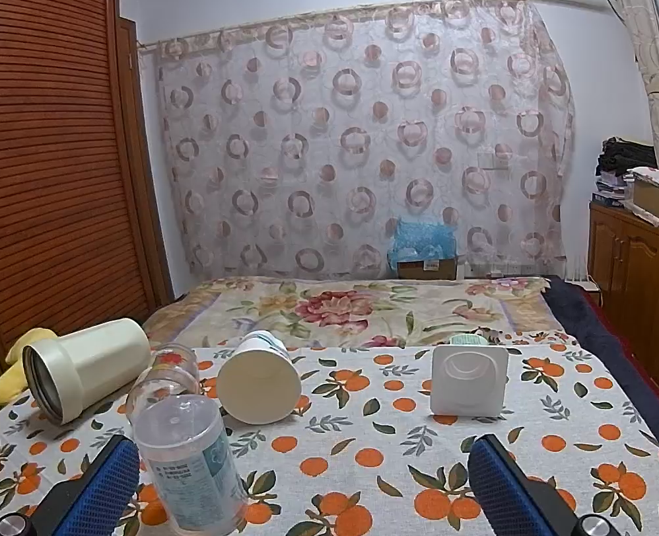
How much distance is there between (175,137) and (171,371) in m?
2.24

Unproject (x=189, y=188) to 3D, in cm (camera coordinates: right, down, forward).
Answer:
(-82.2, -48.9, 229.8)

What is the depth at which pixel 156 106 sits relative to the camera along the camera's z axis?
2.18m

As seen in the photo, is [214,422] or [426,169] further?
[426,169]

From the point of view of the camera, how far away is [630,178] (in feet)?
4.97

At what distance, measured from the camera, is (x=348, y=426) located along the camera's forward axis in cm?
31.8

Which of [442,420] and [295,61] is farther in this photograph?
[295,61]

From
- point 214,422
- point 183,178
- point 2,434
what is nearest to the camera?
point 214,422

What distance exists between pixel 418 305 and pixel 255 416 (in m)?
1.02

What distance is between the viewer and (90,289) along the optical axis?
1112mm

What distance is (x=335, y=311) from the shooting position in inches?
51.30

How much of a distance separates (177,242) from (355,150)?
47.08 inches

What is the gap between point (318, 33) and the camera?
1.96 m

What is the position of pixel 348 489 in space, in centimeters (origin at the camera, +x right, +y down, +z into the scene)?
(1.4, 14.8, 24.6)

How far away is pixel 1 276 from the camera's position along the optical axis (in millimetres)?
768

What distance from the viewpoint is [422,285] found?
147.9cm

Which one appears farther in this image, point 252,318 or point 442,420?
point 252,318

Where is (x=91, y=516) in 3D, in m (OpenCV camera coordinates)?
(-0.054, 0.055, 0.068)

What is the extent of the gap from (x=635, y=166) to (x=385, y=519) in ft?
6.98

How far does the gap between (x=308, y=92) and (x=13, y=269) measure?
171.1cm

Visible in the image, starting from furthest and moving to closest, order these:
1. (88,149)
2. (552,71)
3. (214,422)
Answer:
(552,71) > (88,149) > (214,422)

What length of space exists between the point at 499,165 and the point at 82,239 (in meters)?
1.92

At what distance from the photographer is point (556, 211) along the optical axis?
76.07 inches
